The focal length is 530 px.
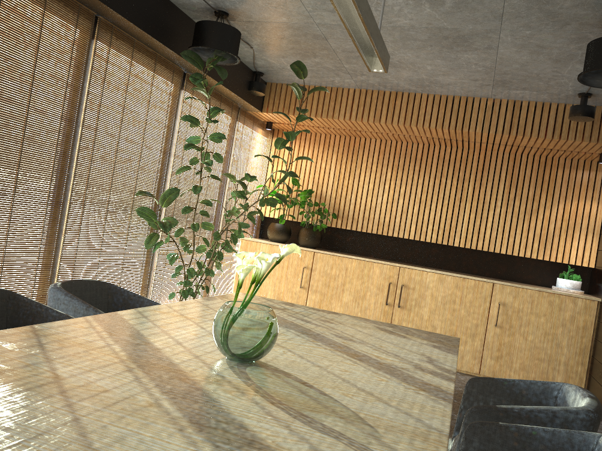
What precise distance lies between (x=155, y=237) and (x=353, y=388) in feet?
12.7

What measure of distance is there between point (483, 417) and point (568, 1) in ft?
10.1

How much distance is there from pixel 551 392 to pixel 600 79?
2.50 metres

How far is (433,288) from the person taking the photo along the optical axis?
7.15 meters

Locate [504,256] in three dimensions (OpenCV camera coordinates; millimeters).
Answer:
(2923, 444, 7660)

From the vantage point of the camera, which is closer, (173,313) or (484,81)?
(173,313)

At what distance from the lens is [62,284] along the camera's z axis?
3522 mm

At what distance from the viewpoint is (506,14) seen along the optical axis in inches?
167

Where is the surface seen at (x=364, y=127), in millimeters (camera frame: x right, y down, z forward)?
(880, -1357, 7363)

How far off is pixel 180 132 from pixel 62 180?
1787mm

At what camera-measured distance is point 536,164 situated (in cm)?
741

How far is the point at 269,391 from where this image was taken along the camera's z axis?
1970 millimetres

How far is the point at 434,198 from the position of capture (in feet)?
25.6

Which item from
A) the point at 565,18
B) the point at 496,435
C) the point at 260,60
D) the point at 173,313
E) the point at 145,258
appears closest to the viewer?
the point at 496,435

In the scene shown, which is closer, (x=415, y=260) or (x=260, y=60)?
(x=260, y=60)

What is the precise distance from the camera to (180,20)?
5.29m

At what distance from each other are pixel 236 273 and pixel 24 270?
4029mm

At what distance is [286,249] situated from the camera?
7.86ft

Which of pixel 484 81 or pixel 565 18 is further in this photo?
pixel 484 81

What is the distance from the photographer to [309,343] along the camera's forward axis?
292 centimetres

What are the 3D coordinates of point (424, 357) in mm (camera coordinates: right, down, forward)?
(704, 753, 3035)

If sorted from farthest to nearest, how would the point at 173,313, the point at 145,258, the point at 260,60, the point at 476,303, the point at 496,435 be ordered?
the point at 476,303 > the point at 260,60 > the point at 145,258 > the point at 173,313 > the point at 496,435

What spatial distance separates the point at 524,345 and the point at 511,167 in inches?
97.1
